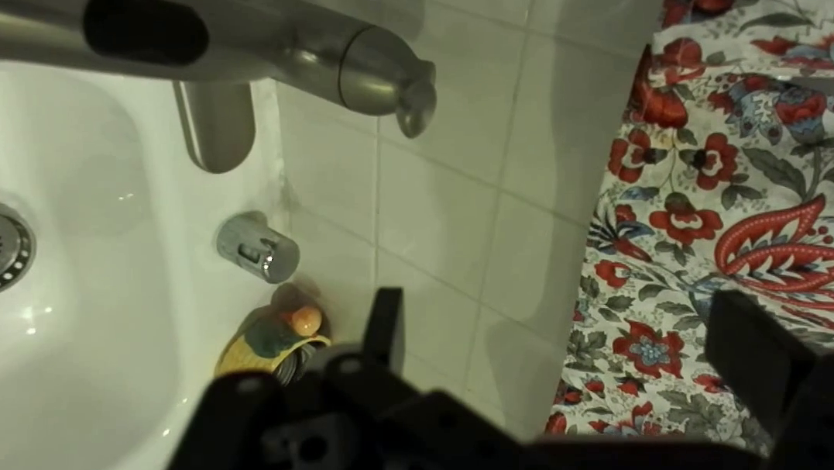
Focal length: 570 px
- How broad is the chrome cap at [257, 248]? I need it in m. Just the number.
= 0.041
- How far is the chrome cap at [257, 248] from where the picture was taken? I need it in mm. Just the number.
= 481
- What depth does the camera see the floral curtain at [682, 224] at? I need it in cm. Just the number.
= 25.2
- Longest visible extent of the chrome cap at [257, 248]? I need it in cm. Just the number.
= 7.6
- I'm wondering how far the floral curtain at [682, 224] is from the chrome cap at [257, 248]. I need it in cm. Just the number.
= 35.2
